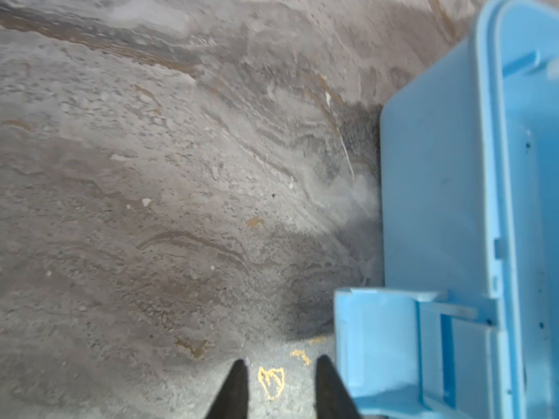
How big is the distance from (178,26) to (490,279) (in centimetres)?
16.8

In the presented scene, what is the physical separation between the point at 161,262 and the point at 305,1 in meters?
0.16

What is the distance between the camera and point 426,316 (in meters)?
0.11

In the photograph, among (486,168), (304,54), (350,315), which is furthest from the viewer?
(304,54)

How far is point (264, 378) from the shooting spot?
138 millimetres

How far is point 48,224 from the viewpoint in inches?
4.60

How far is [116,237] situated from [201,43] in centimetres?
9.8

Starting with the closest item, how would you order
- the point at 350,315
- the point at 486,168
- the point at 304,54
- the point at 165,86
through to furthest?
1. the point at 486,168
2. the point at 350,315
3. the point at 165,86
4. the point at 304,54

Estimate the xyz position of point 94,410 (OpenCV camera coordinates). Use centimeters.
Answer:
(-7.8, 7.9, 11.5)

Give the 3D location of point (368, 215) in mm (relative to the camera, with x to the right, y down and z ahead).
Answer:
(53, 3, 164)

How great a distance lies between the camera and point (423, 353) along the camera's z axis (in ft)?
0.37

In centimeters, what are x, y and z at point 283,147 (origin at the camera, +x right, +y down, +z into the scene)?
(0.2, -3.2, 15.2)

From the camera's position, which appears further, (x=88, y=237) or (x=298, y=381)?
(x=298, y=381)

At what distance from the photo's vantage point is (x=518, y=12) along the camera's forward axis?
0.358 ft

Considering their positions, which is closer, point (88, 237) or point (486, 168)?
point (486, 168)

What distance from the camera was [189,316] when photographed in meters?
0.13

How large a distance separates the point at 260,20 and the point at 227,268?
0.13 meters

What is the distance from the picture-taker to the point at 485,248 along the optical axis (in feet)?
0.30

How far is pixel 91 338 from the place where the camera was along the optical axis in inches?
4.63

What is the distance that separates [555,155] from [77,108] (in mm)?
282

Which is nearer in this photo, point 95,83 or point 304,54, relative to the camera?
point 95,83

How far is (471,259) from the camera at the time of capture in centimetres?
10.0

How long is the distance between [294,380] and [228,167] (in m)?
0.11
